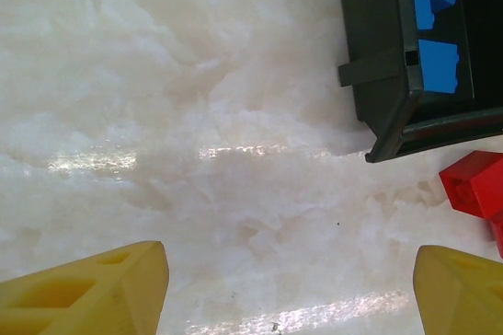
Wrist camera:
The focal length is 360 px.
Would the red lego seen at x=483, y=182 survive a crop that discards everything to the left of the gripper?
Answer:
Yes.
If the photo is trimmed a little at a time from the top, which of the red lego seen at x=483, y=182 or the blue lego seen at x=440, y=58 gets cut off first?
Answer:
The blue lego.
After a left-right mirror of this image, would the blue lego seen at x=440, y=58 sit in the left or right half?
Answer:
Left.
